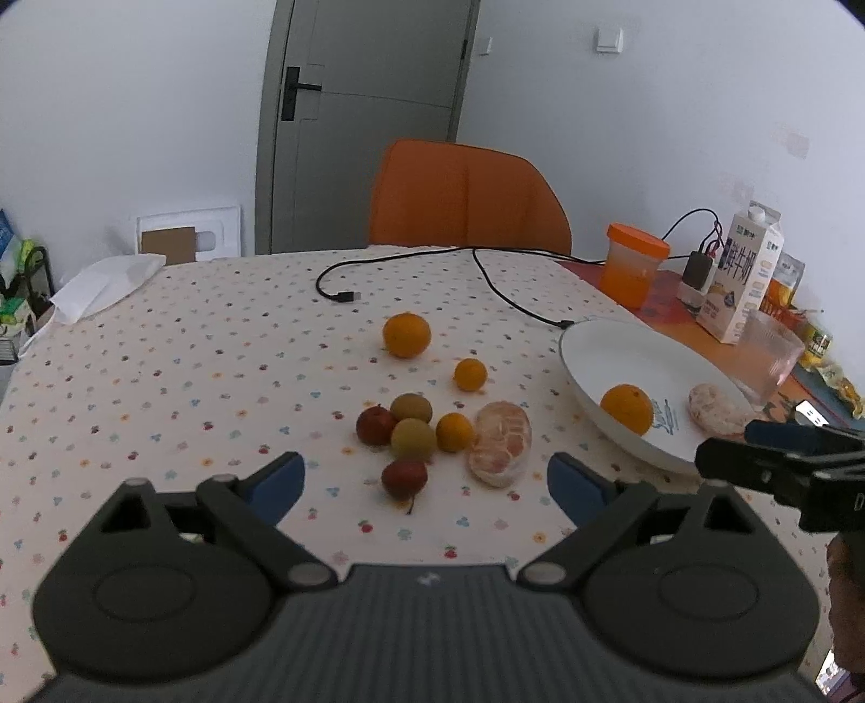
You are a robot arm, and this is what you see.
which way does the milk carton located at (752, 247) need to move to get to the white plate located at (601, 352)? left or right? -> left
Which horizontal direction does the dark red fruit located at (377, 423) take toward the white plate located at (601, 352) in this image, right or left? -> right
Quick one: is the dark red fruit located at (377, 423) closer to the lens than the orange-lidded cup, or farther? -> closer
